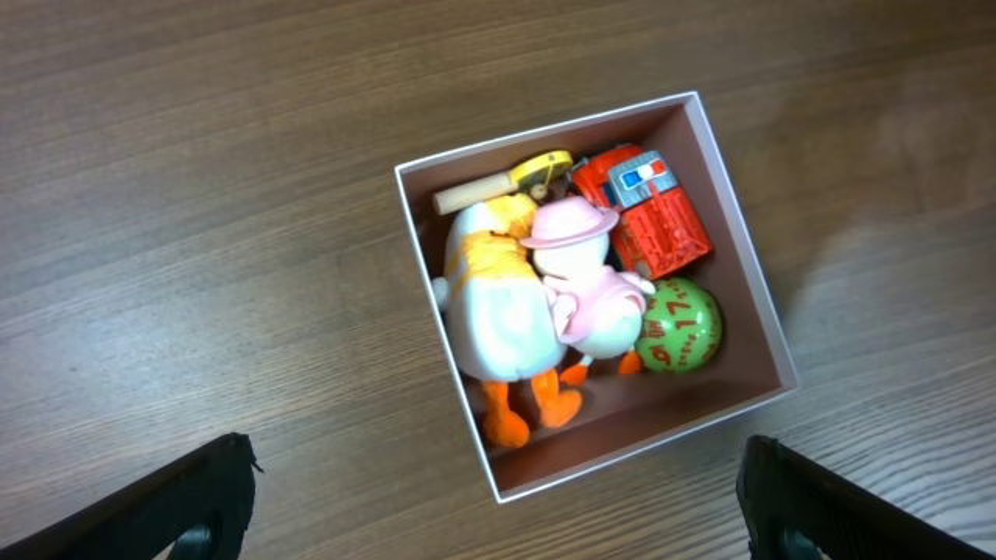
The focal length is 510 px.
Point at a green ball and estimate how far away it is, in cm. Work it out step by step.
Location: (676, 324)
Edges: (670, 370), (696, 283)
Size in the image = sqrt((696 - 670)^2 + (370 - 283)^2) = 91 px
Actual size ≈ 5.8 cm
Depth = focal length * actual size / size in the image = 510 * 5.8 / 91 = 32.5 cm
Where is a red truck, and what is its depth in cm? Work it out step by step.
Location: (654, 210)
Edges: (607, 151), (679, 269)
Size in the image = sqrt((679 - 607)^2 + (269 - 151)^2) = 138 px
Actual size ≈ 9.4 cm
Depth = focal length * actual size / size in the image = 510 * 9.4 / 138 = 34.7 cm
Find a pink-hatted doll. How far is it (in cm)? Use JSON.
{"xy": [584, 280], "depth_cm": 31.4}
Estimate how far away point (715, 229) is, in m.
0.317
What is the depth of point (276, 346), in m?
0.346
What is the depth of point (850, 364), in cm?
39.9
